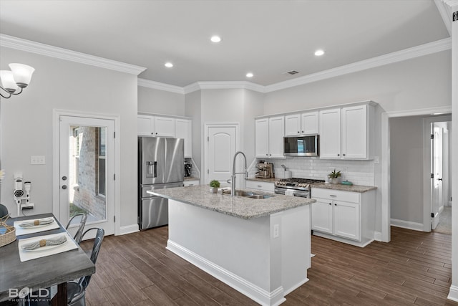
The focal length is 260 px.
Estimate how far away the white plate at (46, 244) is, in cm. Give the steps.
Opposite edges: (25, 250), (63, 241)
Physical span: about 26.9 cm
Span in pixels = sqrt((63 - 25)^2 + (250 - 241)^2) = 39 px
Depth = focal length * physical span / span in pixels = 260 * 26.9 / 39 = 179.3 cm
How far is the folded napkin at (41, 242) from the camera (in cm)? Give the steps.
Opposite edges: (21, 248), (66, 238)
Physical span: about 33.0 cm
Span in pixels = sqrt((66 - 21)^2 + (248 - 238)^2) = 46 px
Depth = focal length * physical span / span in pixels = 260 * 33.0 / 46 = 186.5 cm
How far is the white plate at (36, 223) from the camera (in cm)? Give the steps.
Opposite edges: (18, 226), (55, 221)
Physical span: about 33.5 cm
Span in pixels = sqrt((55 - 18)^2 + (226 - 221)^2) = 37 px
Depth = focal length * physical span / span in pixels = 260 * 33.5 / 37 = 235.4 cm
